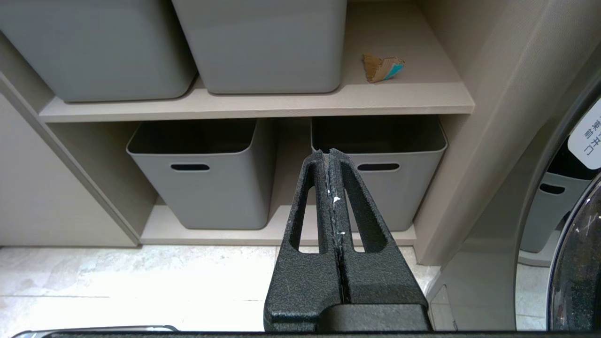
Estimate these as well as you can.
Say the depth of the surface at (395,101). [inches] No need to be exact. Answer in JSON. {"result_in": 19}
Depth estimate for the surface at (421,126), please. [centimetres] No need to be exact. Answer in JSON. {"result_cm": 68}
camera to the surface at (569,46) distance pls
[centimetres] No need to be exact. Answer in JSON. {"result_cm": 34}
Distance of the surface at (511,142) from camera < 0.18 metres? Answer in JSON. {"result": false}
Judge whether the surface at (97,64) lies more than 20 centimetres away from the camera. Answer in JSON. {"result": true}
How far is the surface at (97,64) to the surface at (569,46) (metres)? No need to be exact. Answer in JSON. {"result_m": 0.62}
